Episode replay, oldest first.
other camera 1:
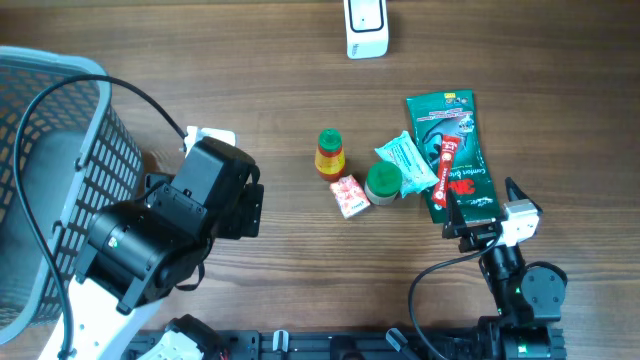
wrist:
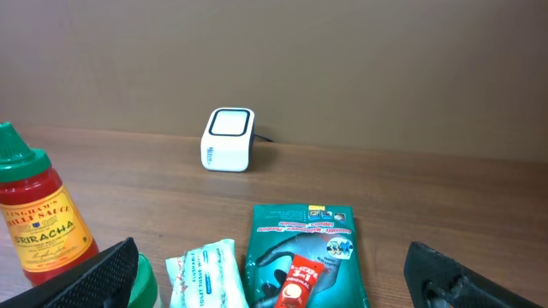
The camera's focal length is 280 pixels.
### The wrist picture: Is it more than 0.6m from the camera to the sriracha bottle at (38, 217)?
No.

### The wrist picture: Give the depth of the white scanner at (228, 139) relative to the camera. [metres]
Its depth is about 0.505m.

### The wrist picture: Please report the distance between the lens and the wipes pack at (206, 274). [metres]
0.270m or so.

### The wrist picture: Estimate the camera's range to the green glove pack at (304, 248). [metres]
Maybe 0.318m.

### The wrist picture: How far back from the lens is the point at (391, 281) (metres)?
Close to 0.302m.

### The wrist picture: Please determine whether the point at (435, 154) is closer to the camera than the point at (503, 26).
No.

